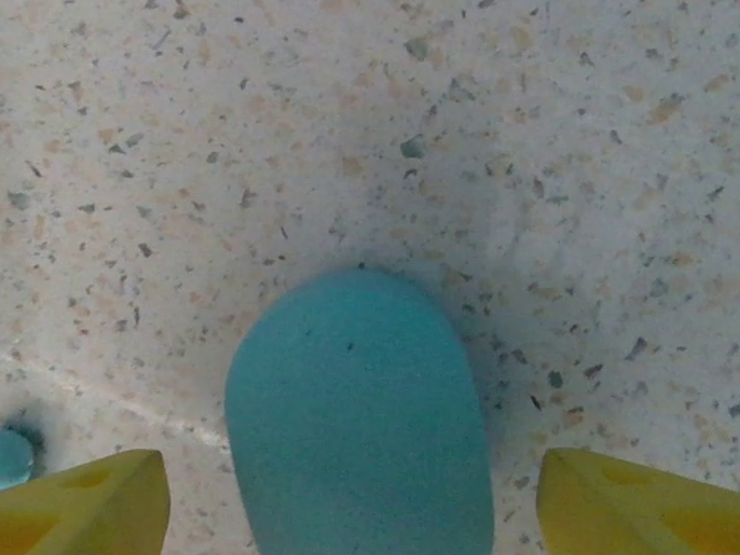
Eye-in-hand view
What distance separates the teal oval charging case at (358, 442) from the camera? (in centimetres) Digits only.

8.8

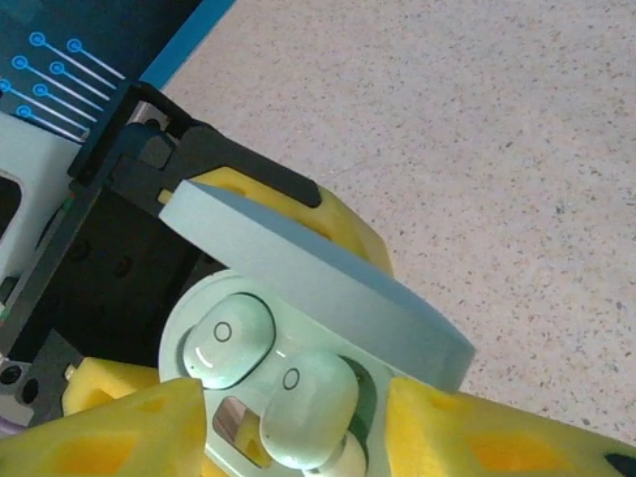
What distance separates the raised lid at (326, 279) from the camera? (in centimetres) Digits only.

8.2

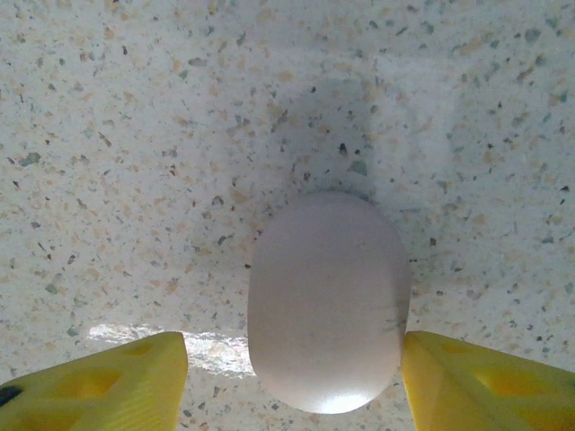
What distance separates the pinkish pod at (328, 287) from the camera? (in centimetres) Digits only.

8.6

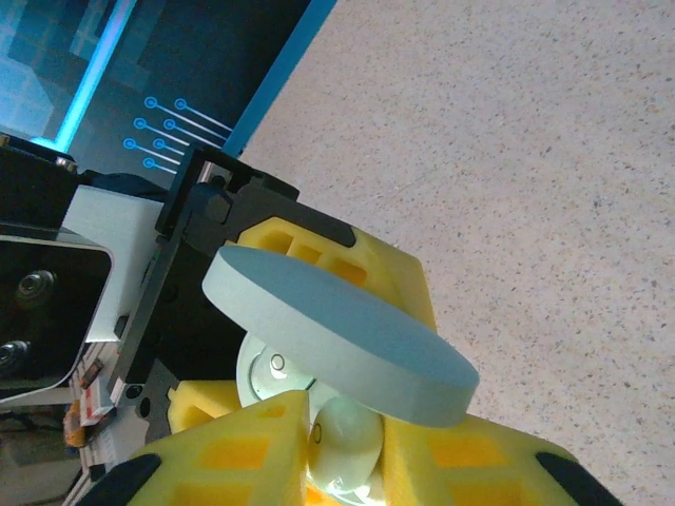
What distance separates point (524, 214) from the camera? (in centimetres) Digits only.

35.9

